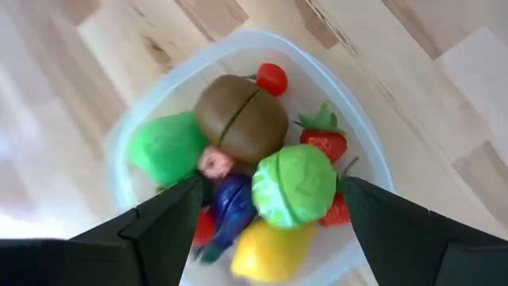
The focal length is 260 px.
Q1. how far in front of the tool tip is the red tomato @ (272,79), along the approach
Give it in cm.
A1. Roughly 8.8 cm.

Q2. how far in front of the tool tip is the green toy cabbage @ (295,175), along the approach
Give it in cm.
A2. Roughly 3.1 cm.

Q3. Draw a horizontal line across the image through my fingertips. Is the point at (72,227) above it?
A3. No.

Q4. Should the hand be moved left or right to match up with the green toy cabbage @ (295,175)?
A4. Right.

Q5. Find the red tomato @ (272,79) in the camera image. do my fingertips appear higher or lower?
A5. Lower.

